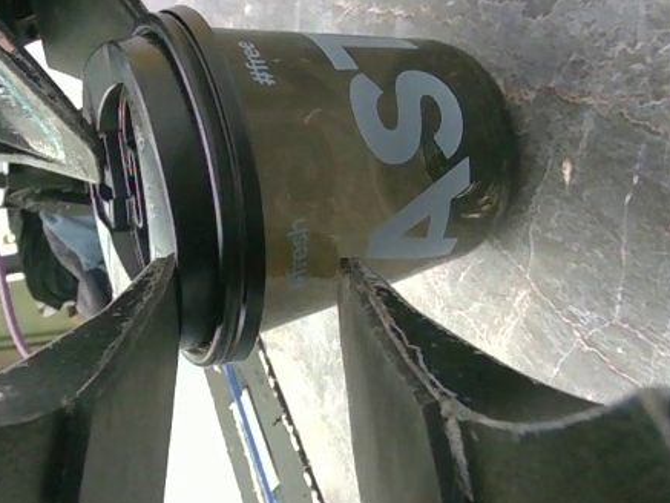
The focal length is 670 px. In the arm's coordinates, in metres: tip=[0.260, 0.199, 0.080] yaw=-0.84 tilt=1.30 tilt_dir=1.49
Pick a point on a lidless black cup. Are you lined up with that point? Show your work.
Lidless black cup: pixel (312, 147)
Spot straight below the gripper: (428, 254)
Gap right in the picture ≈ 0.007 m (measured parallel to the ground, though from here the point appears left of the landing spot)
Gap up in the picture ≈ 0.027 m
Picture right, in the arm's axes = (cos(yaw), sin(yaw)) = (cos(-0.84), sin(-0.84)) = (0.667, -0.745)
Picture up, in the arm's axes = (-sin(yaw), cos(yaw)) = (0.745, 0.667)
Move = gap right × picture right + gap up × picture up = 0.007 × (0.667, -0.745) + 0.027 × (0.745, 0.667) = (0.025, 0.013) m
Goal = tip + move = (0.260, 0.199) + (0.025, 0.013) = (0.285, 0.212) m
Length of the move = √(0.025² + 0.013²) = 0.028 m
Lined up (within 0.02 m)? 0.028 ≥ 0.02, so no
